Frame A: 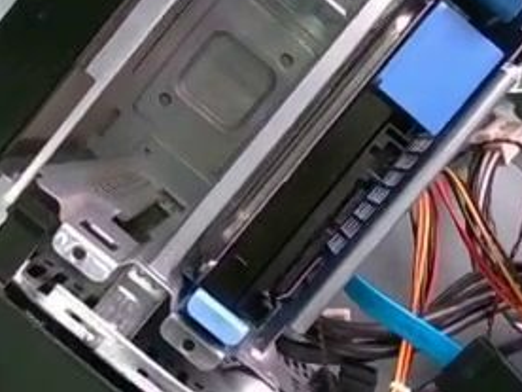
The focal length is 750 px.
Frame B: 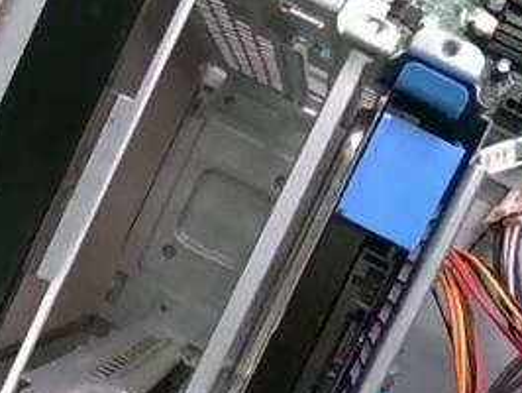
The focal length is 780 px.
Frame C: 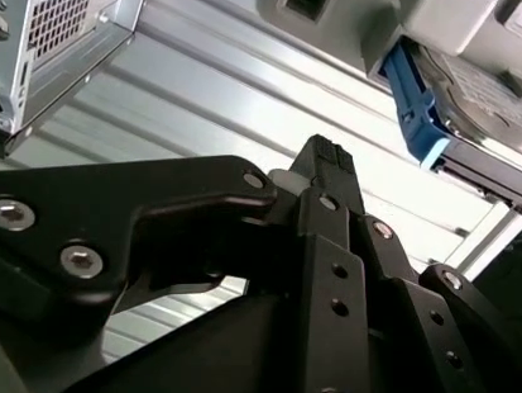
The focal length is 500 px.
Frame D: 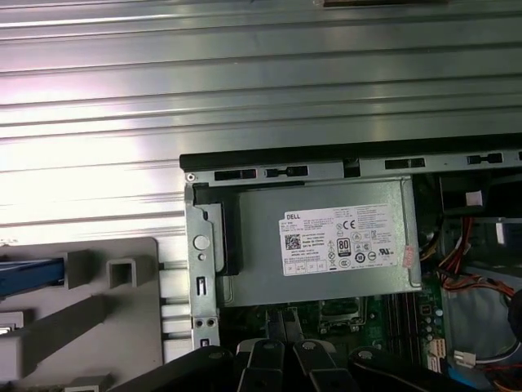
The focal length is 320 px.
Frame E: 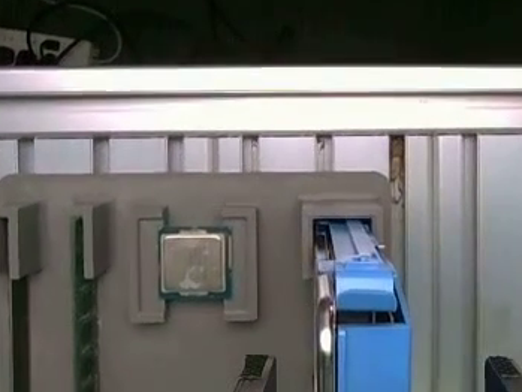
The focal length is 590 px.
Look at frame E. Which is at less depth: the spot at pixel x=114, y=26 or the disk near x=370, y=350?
The disk near x=370, y=350
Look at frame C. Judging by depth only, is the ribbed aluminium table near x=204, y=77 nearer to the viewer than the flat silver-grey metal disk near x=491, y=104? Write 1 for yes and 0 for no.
0
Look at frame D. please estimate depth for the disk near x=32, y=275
281 millimetres
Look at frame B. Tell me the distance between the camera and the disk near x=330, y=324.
185 millimetres
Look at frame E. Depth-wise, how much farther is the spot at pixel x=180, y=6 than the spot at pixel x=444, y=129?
819 millimetres
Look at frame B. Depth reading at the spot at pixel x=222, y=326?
187 millimetres
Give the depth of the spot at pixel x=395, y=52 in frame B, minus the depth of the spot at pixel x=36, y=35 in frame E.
-971 millimetres
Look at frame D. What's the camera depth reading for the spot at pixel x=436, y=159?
212 millimetres
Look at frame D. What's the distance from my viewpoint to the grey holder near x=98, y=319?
345 millimetres
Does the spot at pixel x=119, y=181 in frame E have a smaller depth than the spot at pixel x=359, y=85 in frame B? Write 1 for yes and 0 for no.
0
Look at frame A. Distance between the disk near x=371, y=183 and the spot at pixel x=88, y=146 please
182 millimetres
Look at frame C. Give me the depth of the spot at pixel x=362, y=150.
386 millimetres
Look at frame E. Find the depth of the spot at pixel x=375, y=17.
1095 millimetres
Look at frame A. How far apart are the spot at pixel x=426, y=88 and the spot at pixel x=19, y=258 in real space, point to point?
107 millimetres
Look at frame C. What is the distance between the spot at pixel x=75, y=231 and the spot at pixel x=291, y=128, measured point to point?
314 millimetres
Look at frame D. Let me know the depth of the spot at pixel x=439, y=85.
387 millimetres
